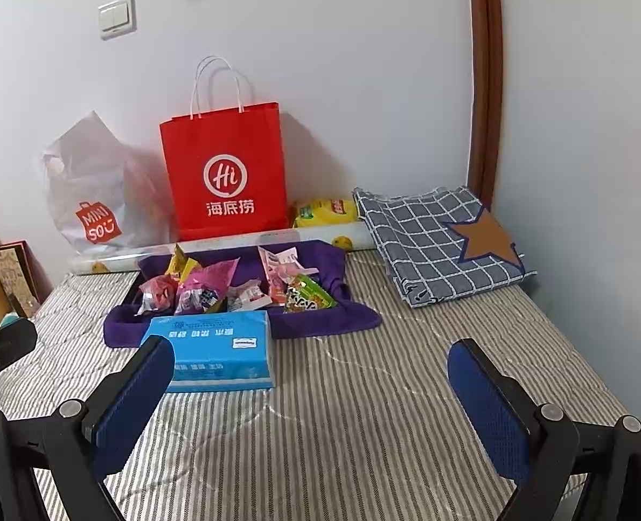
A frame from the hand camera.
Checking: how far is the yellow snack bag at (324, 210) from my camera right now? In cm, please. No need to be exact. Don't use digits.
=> sixty-eight centimetres
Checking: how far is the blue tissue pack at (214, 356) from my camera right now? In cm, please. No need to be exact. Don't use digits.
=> thirty-three centimetres
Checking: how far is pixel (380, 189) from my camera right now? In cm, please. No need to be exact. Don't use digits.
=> seventy-five centimetres
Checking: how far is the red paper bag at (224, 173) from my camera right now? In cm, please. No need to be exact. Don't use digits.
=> fifty-eight centimetres
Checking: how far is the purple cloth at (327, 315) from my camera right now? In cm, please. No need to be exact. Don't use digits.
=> forty-two centimetres
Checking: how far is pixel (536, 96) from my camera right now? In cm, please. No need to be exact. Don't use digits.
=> forty-eight centimetres
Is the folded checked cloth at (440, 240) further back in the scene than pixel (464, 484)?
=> yes
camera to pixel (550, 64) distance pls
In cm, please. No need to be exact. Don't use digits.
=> forty-one centimetres
